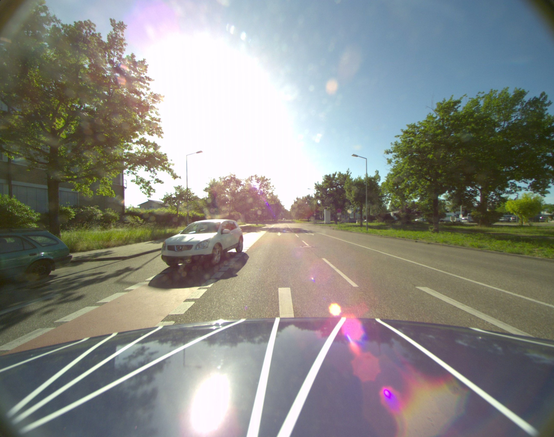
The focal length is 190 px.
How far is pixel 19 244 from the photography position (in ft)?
17.1

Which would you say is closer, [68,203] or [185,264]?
[185,264]

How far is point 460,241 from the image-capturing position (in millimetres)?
11503

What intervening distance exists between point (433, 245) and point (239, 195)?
3810 cm

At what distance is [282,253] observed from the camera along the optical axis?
9278 millimetres

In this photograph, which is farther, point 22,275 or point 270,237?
point 270,237

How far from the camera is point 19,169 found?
15132mm

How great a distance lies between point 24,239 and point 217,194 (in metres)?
28.5

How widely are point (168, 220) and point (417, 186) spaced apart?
1056 inches

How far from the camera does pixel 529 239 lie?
11.9 m

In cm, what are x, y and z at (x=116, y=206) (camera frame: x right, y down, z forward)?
(-2009, -179, 2416)

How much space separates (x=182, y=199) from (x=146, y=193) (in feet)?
19.0

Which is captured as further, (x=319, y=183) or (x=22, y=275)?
(x=319, y=183)

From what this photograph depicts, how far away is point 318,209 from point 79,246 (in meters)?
71.5

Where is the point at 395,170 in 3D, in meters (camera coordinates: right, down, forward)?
(10.32, -4.42, 17.09)

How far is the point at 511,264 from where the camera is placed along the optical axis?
7329 millimetres

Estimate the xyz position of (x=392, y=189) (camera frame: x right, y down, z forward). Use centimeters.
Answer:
(981, -269, 1664)

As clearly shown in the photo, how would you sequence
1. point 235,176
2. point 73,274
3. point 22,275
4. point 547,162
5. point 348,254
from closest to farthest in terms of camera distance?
point 22,275 → point 73,274 → point 348,254 → point 547,162 → point 235,176

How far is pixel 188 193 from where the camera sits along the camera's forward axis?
23.1 m

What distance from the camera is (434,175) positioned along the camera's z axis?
14.8 m

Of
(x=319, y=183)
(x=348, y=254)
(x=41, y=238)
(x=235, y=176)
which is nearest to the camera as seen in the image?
(x=41, y=238)

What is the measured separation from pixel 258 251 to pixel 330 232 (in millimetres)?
14009

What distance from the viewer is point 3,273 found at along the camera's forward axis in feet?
15.6
